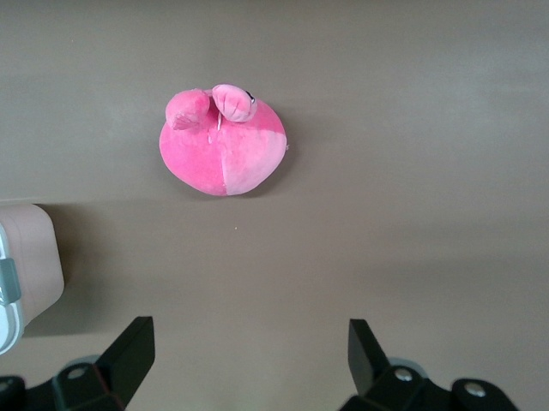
gripper-frame in-plane fingertip move to the toy near (x=221, y=137)	2.2 inches left; 4.6 inches up
remaining stroke from the fingertips to the toy near (x=221, y=137)	11.0 inches
